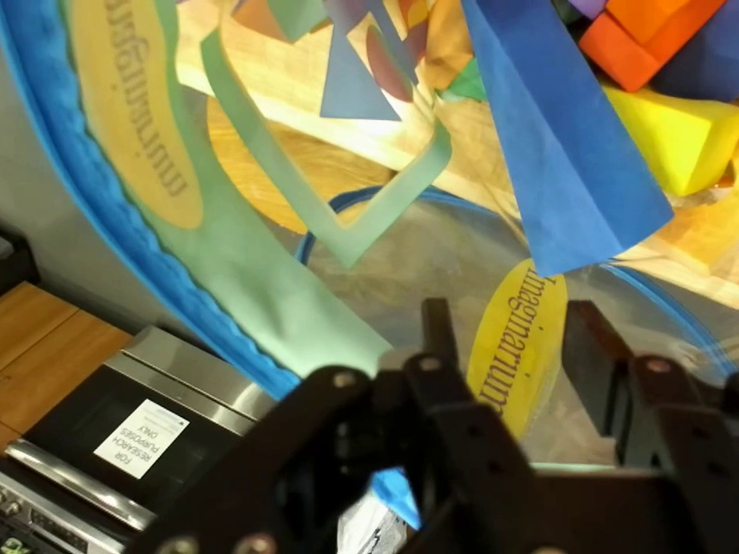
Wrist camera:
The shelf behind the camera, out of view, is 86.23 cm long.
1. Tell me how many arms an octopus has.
An octopus has eight arms.
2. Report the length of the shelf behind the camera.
86.23 cm
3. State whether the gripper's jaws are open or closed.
The gripper is open, with a gap between its two jaws.
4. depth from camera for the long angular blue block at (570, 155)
9.4 in.
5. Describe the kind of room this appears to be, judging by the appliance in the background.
A kitchen or kitchen-like lab
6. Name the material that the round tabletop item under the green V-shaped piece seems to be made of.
Wood
